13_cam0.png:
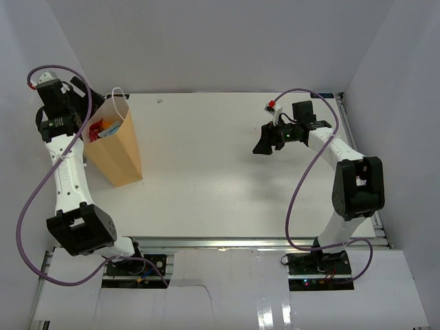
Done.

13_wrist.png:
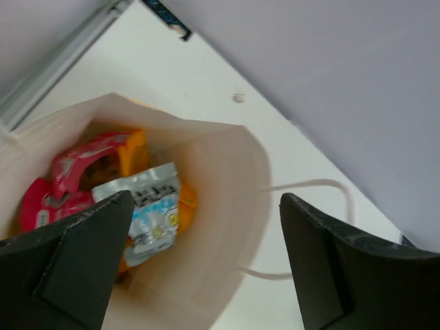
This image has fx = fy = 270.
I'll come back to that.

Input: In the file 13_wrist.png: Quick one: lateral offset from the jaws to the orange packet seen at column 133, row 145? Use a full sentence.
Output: With respect to the gripper tips, the lateral displacement of the orange packet seen at column 133, row 145 is 8.3 centimetres left.
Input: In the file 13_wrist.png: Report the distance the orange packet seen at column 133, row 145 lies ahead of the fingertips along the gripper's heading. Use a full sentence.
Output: The gripper's remaining advance to be level with the orange packet seen at column 133, row 145 is 12.0 centimetres.
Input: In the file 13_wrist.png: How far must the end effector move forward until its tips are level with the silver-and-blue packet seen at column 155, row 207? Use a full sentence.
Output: Along the tool axis, the silver-and-blue packet seen at column 155, row 207 sits beyond the tool tip by 5.8 centimetres.
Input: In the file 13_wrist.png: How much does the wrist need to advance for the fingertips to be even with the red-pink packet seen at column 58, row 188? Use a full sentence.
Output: The forward offset of the red-pink packet seen at column 58, row 188 from the gripper's fingertips along the gripper's axis is 5.7 centimetres.
